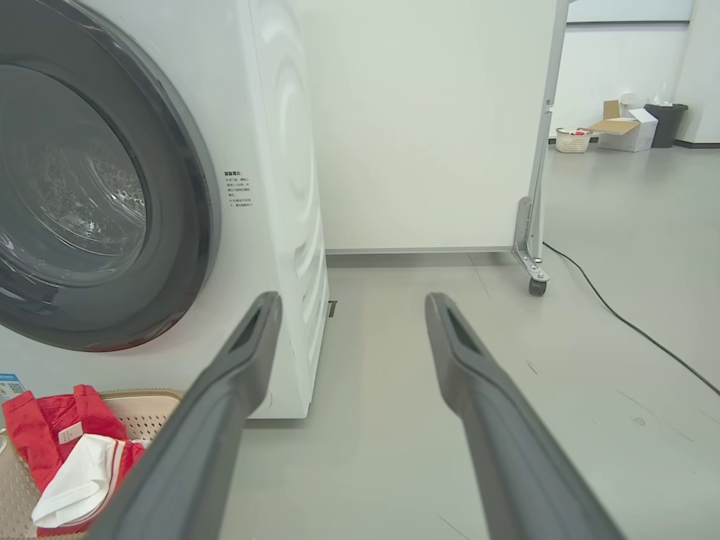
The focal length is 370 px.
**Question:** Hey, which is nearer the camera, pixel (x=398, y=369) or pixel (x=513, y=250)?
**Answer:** Pixel (x=398, y=369)

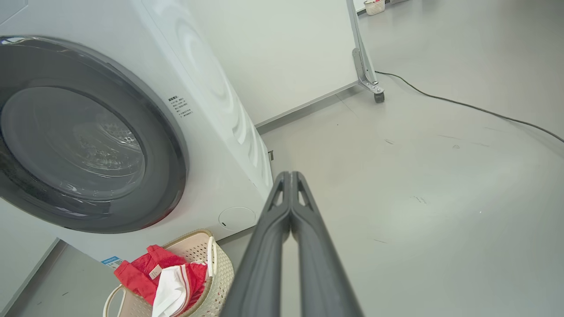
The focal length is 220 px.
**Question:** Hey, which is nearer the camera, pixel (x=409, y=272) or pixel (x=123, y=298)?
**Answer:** Pixel (x=409, y=272)

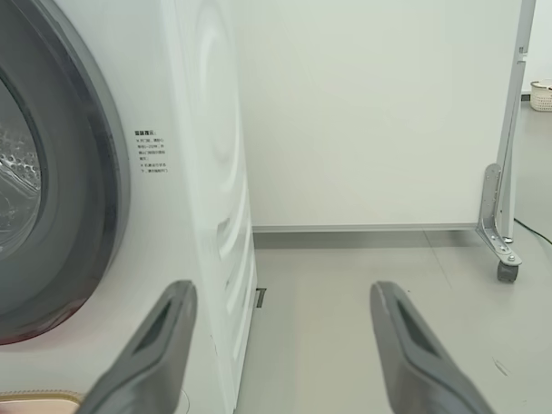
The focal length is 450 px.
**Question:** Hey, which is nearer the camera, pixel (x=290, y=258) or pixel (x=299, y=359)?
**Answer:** Pixel (x=299, y=359)

